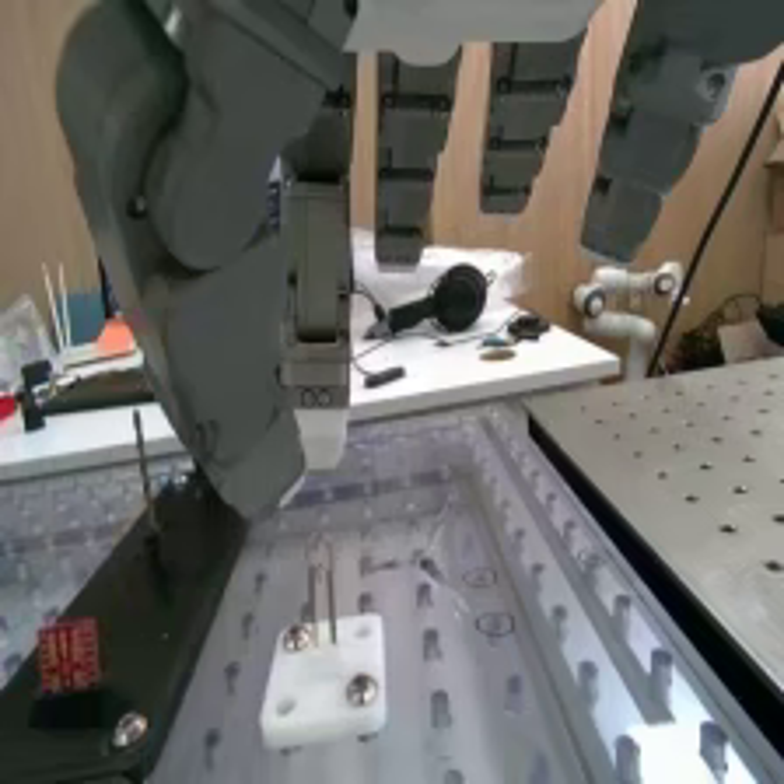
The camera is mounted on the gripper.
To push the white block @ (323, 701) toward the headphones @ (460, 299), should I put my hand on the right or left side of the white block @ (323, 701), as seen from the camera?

left

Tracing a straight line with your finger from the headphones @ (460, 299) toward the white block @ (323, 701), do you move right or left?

left

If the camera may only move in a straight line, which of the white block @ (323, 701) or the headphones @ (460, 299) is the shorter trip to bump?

the white block

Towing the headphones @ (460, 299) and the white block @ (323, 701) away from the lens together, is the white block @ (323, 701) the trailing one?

yes

